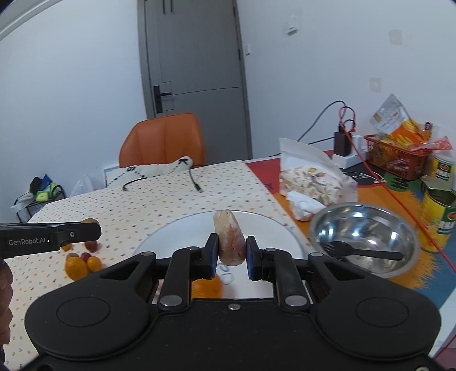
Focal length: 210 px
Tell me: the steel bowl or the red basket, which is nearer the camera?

steel bowl

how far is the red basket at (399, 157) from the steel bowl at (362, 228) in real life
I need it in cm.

34.3

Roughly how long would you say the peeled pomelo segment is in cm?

3.5

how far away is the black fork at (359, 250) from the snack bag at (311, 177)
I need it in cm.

16.3

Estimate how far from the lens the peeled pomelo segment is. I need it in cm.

12.1

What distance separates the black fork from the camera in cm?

23.3

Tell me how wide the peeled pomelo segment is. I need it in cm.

1.5

